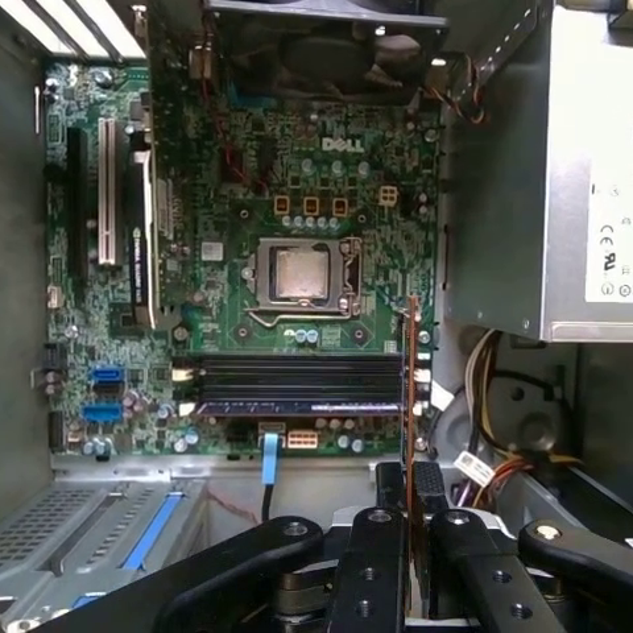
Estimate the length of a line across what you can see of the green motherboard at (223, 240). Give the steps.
Physical size ≈ 24.3 cm
Opposite edges: (47, 236), (435, 246)
Size in pixels = √((435 - 47)² + (246 - 236)²) = 388 px
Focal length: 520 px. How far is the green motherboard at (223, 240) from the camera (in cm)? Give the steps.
Depth = focal length × physical size / size in pixels = 520 × 24.3 / 388 = 32.6 cm
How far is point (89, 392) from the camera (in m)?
0.328
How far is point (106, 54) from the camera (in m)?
0.309
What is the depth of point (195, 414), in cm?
31.5
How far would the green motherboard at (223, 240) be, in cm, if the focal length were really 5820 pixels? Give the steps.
Depth = focal length × physical size / size in pixels = 5820 × 24.3 / 388 = 364.5 cm
